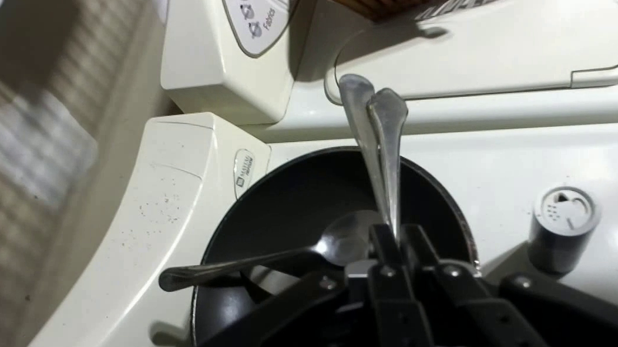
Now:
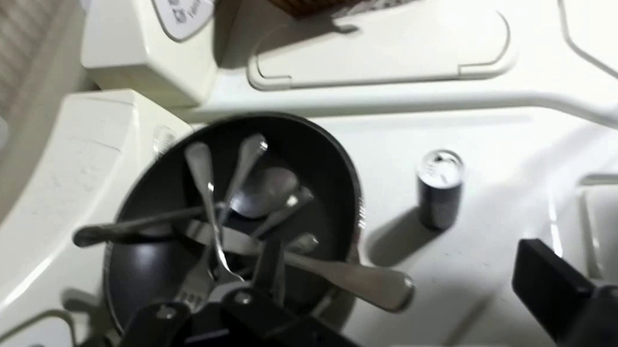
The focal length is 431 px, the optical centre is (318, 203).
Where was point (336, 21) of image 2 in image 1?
[421, 24]
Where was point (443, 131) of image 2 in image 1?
[556, 152]
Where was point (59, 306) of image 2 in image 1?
[149, 344]
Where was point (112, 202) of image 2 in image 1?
[197, 237]
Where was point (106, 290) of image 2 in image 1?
[194, 341]
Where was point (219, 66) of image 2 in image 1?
[295, 79]
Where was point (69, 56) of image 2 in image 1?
[149, 71]
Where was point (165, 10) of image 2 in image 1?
[241, 24]
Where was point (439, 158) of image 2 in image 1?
[562, 197]
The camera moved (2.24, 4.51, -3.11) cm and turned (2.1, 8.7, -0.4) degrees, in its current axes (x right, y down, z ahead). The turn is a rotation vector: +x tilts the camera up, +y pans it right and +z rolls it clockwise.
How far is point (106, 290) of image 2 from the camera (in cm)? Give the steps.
Same point in image 1: (194, 341)
Lens distortion: small
Corrected for the turn = (194, 341) rotated by (-2.1, -8.7, 0.4) degrees = (116, 366)
Parallax in y = 366 − 290 = 76 px
Pixels from centre = 366 − 203 = 163 px
Depth = (focal length × move down − pixels from centre × move ahead) / parallax = (431 × 4.51 − 163 × (-3.11)) / 76 = (1943.81 − (-506.93)) / 76 = 2450.74 / 76 = 32.2 cm
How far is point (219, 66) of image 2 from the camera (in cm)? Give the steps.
Same point in image 1: (295, 79)
Lens distortion: small
Corrected for the turn = (295, 79) rotated by (-2.1, -8.7, 0.4) degrees = (230, 93)
Parallax in y = 93 − 66 = 27 px
Pixels from centre = 93 − 203 = -110 px
Depth = (focal length × move down − pixels from centre × move ahead) / parallax = (431 × 4.51 − (-110) × (-3.11)) / 27 = (1943.81 − 342.1) / 27 = 1601.71 / 27 = 59.3 cm
